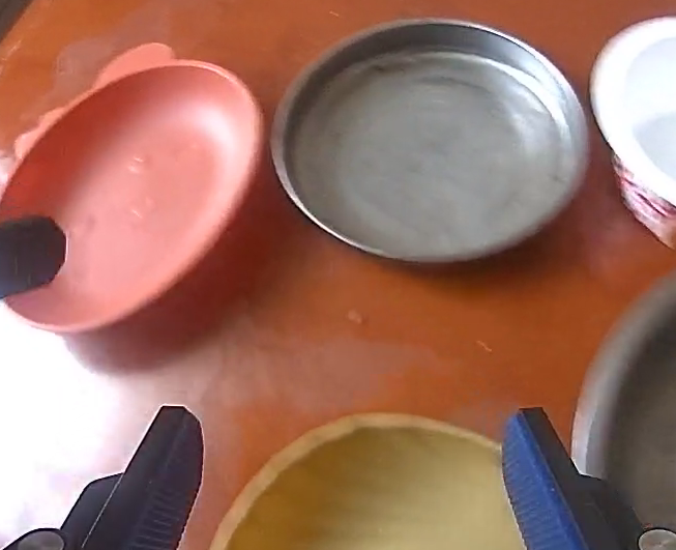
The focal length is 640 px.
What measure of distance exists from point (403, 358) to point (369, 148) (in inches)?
4.06

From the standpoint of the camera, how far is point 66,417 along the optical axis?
0.26 metres

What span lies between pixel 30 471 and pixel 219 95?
199 mm

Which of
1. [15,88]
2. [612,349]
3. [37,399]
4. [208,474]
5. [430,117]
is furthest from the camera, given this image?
[15,88]

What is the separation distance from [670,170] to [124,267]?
0.827 feet

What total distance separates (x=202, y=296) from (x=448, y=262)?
108mm

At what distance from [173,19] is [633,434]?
347 mm

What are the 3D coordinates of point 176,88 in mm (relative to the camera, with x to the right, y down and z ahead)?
(-84, -95, 313)

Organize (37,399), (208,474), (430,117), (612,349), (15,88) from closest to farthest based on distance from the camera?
(612,349)
(208,474)
(37,399)
(430,117)
(15,88)

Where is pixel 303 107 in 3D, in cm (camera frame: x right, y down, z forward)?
(-1.6, -7.9, 29.7)

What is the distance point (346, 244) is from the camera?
10.81 inches

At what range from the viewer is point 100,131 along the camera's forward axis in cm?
31.8

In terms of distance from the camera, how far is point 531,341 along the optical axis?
0.791 ft

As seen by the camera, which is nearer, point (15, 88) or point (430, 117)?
point (430, 117)

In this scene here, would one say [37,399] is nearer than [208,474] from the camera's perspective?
No

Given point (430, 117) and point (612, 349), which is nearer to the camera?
point (612, 349)

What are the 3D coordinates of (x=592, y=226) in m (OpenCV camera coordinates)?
(0.108, -0.020, 0.257)

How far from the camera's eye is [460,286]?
0.842 feet

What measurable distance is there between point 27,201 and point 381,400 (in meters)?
0.20

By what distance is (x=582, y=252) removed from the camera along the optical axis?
253 mm

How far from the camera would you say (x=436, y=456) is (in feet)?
0.69

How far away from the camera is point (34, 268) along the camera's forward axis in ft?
0.48

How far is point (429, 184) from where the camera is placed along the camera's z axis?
28.0cm
